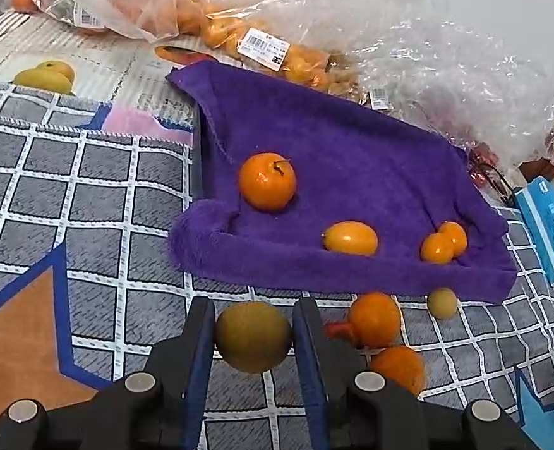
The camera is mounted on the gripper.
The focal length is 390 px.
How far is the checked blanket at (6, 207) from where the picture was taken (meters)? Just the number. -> 0.206
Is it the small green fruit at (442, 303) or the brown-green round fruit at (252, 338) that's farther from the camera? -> small green fruit
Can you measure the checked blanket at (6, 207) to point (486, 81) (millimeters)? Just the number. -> 507
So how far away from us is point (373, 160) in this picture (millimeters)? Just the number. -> 414
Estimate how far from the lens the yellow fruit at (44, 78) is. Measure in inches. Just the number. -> 11.1
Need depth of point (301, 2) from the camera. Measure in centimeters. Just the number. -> 41.5
